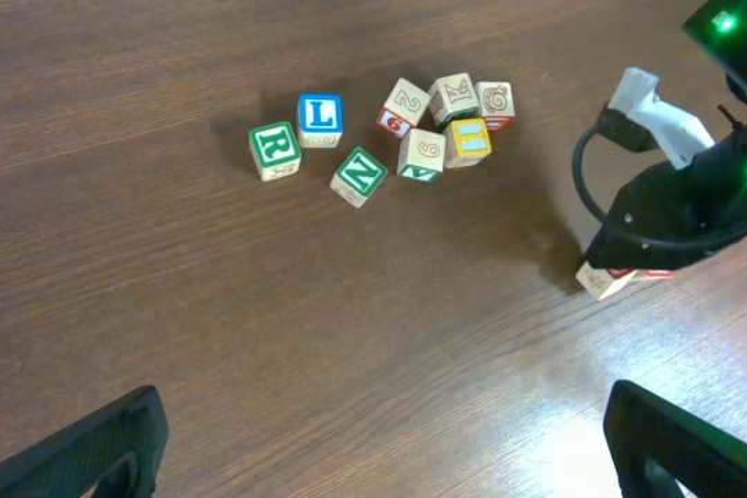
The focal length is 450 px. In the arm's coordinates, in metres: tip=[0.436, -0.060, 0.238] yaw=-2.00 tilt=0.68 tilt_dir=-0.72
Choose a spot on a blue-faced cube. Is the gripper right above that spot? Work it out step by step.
Blue-faced cube: at (321, 112)
Where the gripper would land: (308, 357)
Gap right in the image ≈ 0.000 m
Gap up in the image ≈ 0.178 m
Image right, in the arm's axes = (cos(yaw), sin(yaw)) = (cos(-2.00), sin(-2.00)) = (-0.416, -0.909)
Image up, in the arm's axes = (-sin(yaw), cos(yaw)) = (0.909, -0.416)
Move = gap right × image right + gap up × image up = 0.000 × (-0.416, -0.909) + 0.178 × (0.909, -0.416) = (0.162, -0.074) m
New position = tip + move = (0.436, -0.060) + (0.162, -0.074) = (0.598, -0.134) m
Length of the move = √(0.162² + (-0.074)²) = 0.178 m
Lined up (within 0.02 m)? 0.178 ≥ 0.02, so no
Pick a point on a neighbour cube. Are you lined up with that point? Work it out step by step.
Neighbour cube: at (361, 173)
Where the gripper would land: (308, 357)
Gap right in the image ≈ 0.031 m
Gap up in the image ≈ 0.134 m
Image right, in the arm's axes = (cos(yaw), sin(yaw)) = (cos(-2.00), sin(-2.00)) = (-0.416, -0.909)
Image up, in the arm's axes = (-sin(yaw), cos(yaw)) = (0.909, -0.416)
Move = gap right × image right + gap up × image up = 0.031 × (-0.416, -0.909) + 0.134 × (0.909, -0.416) = (0.109, -0.084) m
New position = tip + move = (0.436, -0.060) + (0.109, -0.084) = (0.545, -0.144) m
Length of the move = √(0.109² + (-0.084)²) = 0.138 m
Lined up (within 0.02 m)? 0.138 ≥ 0.02, so no
